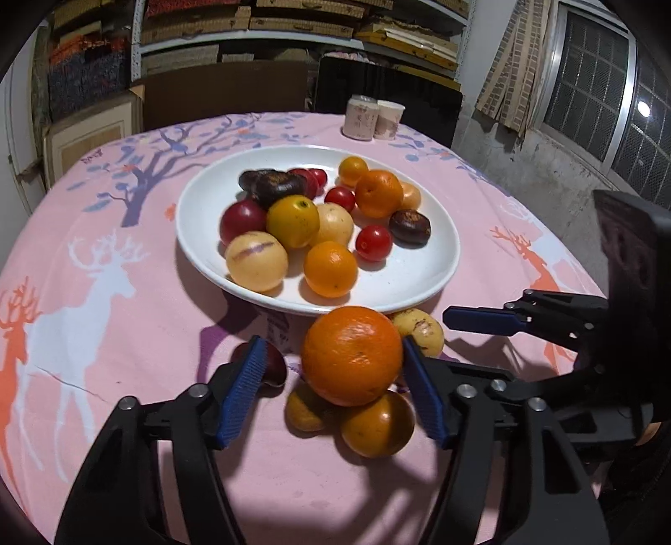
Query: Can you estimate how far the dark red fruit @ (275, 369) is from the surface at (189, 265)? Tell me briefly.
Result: Looks like 0.117 metres.
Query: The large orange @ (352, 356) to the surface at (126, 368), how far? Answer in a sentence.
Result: I'd say 0.145 metres.
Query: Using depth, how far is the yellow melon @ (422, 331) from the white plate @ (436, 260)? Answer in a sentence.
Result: It comes to 0.093 metres.
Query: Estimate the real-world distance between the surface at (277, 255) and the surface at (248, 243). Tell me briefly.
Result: Straight line: 0.019 metres.
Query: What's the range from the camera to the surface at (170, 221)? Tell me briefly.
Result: About 0.218 metres.
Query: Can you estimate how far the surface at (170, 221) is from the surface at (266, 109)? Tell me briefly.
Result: Around 1.160 metres.
